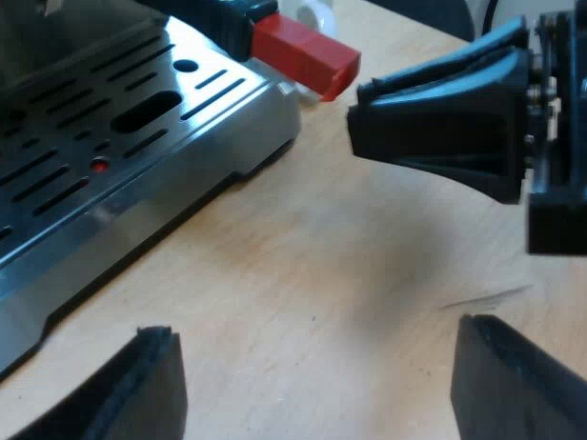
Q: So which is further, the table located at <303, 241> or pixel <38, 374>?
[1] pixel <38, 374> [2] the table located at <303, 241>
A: [2]
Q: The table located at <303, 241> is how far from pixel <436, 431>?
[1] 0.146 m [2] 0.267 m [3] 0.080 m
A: [1]
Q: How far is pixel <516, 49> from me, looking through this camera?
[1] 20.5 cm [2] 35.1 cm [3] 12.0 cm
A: [1]
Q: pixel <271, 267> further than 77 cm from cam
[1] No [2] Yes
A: [1]
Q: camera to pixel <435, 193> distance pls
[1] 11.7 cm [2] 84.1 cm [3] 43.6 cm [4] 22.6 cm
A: [3]
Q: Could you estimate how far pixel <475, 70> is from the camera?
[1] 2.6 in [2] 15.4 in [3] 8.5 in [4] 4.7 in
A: [3]
